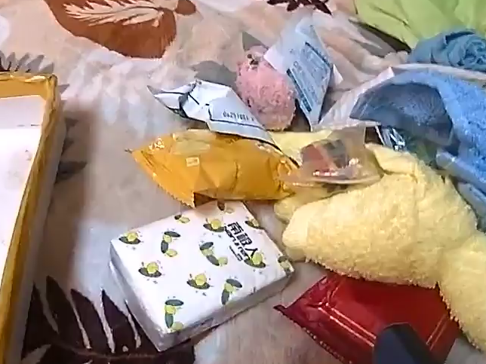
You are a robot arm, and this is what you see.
Prompt: Sweeping your gaze down the frame from its upper edge, which would you notice first, the lemon-print tissue pack or the yellow packet at [193, 163]? Return JSON.
Response: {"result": "the yellow packet"}

Prompt: If someone viewed this photo upside down, would the lemon-print tissue pack look lower than the yellow packet at [193, 163] to them? Return JSON.
Response: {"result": "no"}

